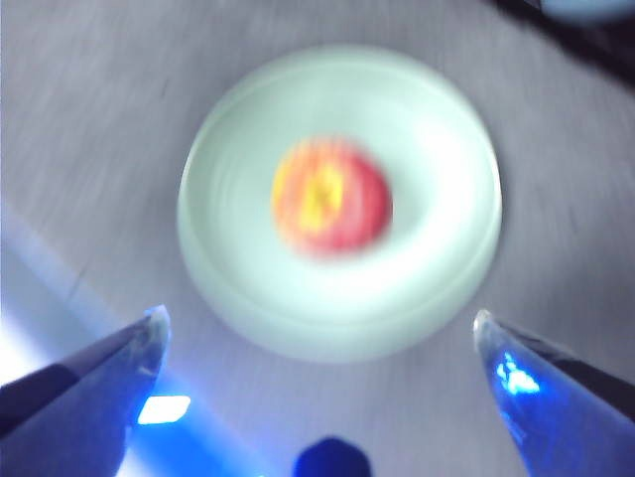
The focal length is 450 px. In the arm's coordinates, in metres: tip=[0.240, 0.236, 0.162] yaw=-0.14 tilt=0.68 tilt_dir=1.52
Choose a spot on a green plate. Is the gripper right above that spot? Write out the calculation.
Green plate: at (364, 305)
Where the gripper would land: (340, 352)
Error right in the image ≈ 0.015 m
Error up in the image ≈ 0.029 m
Image right, in the arm's axes = (cos(yaw), sin(yaw)) = (cos(-0.14), sin(-0.14)) = (0.990, -0.140)
Image up, in the arm's axes = (-sin(yaw), cos(yaw)) = (0.140, 0.990)
Move = error right × image right + error up × image up = 0.015 × (0.990, -0.140) + 0.029 × (0.140, 0.990) = (0.019, 0.027) m
Target = tip + move = (0.240, 0.236) + (0.019, 0.027) = (0.259, 0.263) m
Length of the move = √(0.019² + 0.027²) = 0.033 m
Lined up (within 0.02 m)? 0.033 ≥ 0.02, so no
